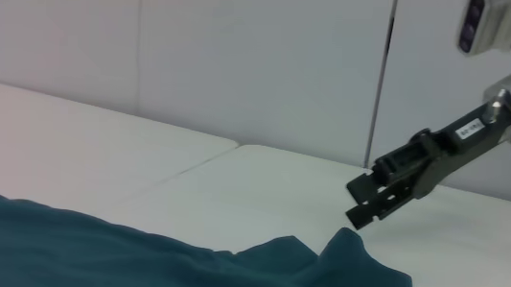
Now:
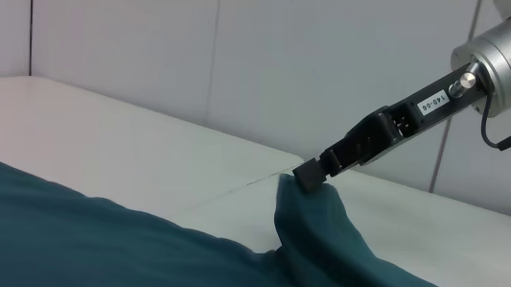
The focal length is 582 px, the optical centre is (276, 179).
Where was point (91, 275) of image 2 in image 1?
[14, 283]
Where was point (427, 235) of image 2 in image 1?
hidden
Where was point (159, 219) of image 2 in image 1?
[87, 217]
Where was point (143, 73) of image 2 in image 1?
[67, 64]
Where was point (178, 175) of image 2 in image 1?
[109, 168]
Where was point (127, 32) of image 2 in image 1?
[47, 21]
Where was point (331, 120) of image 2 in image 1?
[265, 102]
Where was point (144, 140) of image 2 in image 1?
[72, 134]
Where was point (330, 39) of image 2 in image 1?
[257, 20]
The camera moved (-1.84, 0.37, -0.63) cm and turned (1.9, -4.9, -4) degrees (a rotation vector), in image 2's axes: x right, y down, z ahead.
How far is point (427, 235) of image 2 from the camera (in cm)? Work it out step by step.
Same point in image 1: hidden, so can't triangulate
Depth by eye ≈ 66.2 cm
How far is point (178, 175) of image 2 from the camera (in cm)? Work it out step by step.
Same point in image 1: (109, 168)
Lens distortion: small
Without the rotation = (109, 168) rotated by (-1.9, 4.9, 4) degrees = (162, 178)
Parallax in x = 162 - 178 = -16 px
Pixels from centre = 162 - 276 = -114 px
Depth = (focal length · move right - pixels from centre · move ahead) / parallax = (582 · (-1.84) - (-114) · (-0.63)) / (-16) = (-1070.88 - 71.82) / (-16) = -1142.7 / (-16) = 71.4 cm
